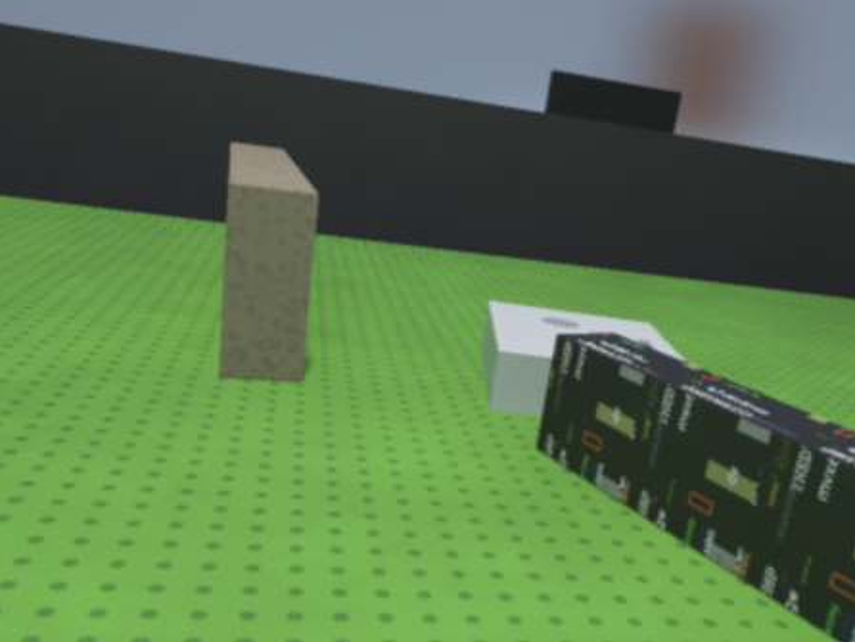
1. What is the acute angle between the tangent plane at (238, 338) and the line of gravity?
0 deg
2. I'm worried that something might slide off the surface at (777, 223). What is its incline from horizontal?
90 deg
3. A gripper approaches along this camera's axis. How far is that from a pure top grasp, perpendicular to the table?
77 deg
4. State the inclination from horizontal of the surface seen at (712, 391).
2 deg
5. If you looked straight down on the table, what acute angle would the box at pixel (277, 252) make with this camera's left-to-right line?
78 deg
